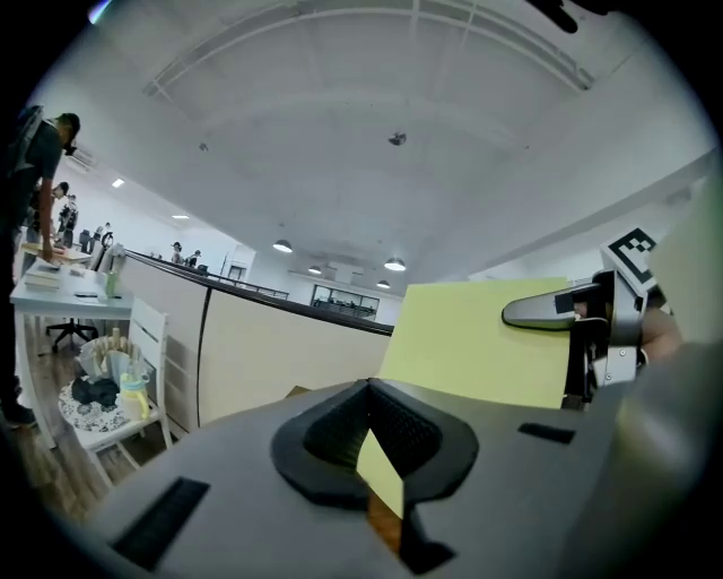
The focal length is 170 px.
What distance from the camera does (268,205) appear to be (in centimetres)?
408.9

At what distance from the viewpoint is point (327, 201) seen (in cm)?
381.0

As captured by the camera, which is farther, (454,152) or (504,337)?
(454,152)

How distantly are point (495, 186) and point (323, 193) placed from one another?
340.8cm

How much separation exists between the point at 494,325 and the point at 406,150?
9.909ft

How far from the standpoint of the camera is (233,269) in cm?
506.8

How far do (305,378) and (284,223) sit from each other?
5561mm

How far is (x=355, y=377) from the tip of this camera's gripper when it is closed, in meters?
0.505

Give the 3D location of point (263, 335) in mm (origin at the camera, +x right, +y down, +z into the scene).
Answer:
(-363, 156, 554)

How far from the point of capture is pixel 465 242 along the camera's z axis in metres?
2.977

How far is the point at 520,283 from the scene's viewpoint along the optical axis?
0.557 feet

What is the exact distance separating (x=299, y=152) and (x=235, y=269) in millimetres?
4570

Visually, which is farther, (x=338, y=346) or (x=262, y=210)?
(x=262, y=210)

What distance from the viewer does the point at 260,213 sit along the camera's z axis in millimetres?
4298

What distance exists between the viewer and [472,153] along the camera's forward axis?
5.997ft

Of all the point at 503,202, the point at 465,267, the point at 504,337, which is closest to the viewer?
the point at 504,337

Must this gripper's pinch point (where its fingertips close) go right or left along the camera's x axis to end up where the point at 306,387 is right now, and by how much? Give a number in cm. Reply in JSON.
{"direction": "left", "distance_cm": 21.1}

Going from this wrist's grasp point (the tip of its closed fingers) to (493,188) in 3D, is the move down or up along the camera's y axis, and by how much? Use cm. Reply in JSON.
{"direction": "up", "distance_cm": 175.0}

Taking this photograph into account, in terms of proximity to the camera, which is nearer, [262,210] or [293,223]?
[262,210]

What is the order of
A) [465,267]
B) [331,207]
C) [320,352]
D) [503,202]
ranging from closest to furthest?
[320,352] → [503,202] → [465,267] → [331,207]

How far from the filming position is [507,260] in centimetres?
198.4

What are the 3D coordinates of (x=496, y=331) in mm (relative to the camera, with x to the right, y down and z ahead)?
(157, 48, 172)

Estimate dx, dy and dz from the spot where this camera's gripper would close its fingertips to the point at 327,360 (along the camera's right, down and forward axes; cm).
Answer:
(-13.6, 18.1, 44.5)

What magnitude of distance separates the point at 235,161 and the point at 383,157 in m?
3.129

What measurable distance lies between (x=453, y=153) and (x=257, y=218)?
512.6 cm

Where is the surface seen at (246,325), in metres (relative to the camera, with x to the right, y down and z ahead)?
(-0.437, 0.123, 0.557)

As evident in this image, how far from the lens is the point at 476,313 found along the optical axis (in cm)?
20.0
